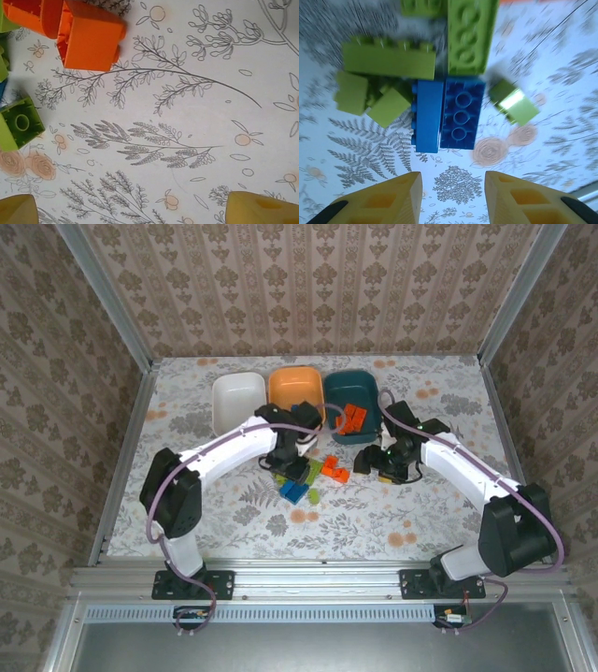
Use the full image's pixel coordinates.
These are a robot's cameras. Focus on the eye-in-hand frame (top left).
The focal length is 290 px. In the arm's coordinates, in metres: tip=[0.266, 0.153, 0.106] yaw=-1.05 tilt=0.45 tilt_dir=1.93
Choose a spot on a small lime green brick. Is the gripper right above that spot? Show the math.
Small lime green brick: at (16, 123)
Going straight down, the gripper lands at: (196, 103)
Gap right in the picture: about -0.130 m
Gap up in the picture: about -0.028 m
Picture right, in the arm's axes = (cos(yaw), sin(yaw)) = (cos(-1.05), sin(-1.05)) = (0.498, -0.867)
Picture up, in the arm's axes = (-sin(yaw), cos(yaw)) = (0.867, 0.498)
Move = gap right * picture right + gap up * picture up = -0.130 * (0.498, -0.867) + (-0.028) * (0.867, 0.498) = (-0.089, 0.099) m
New position = tip + move = (0.266, 0.153) + (-0.089, 0.099) = (0.177, 0.252) m
Length of the move = sqrt((-0.089)^2 + 0.099^2) = 0.133 m
Lined up (within 0.02 m)? 0.133 >= 0.02, so no
